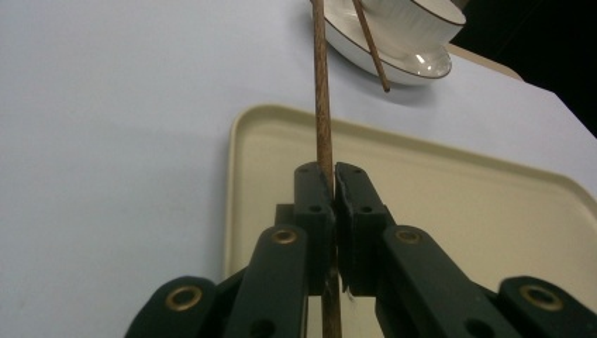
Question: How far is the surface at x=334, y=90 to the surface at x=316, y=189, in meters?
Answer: 0.196 m.

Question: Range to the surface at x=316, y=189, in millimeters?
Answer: 87 mm.

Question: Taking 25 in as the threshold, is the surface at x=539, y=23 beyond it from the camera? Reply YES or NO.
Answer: YES.

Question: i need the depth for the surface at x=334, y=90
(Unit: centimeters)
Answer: 26.7 cm.

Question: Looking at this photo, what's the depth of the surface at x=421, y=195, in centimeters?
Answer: 22.3 cm.

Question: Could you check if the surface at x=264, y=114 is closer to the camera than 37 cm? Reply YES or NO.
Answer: YES.

